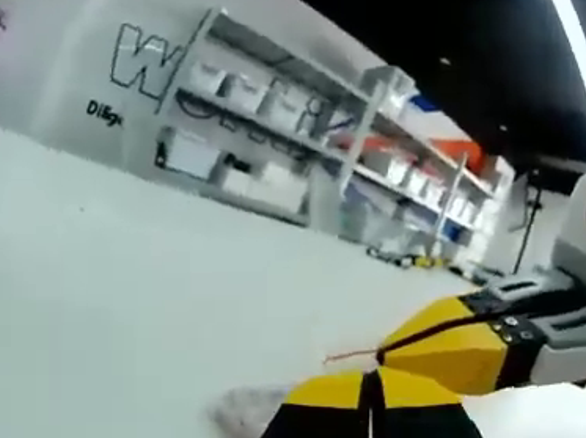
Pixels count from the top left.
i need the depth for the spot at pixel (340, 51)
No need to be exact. 10 ft
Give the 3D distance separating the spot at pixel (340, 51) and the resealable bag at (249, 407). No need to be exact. 12 ft
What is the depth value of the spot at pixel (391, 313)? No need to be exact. 2 ft
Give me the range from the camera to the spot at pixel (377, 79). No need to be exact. 10 ft
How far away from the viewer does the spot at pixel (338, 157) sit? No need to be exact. 9 ft
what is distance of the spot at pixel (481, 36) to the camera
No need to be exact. 9 ft
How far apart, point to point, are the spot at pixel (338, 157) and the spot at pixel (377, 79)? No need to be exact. 3 ft
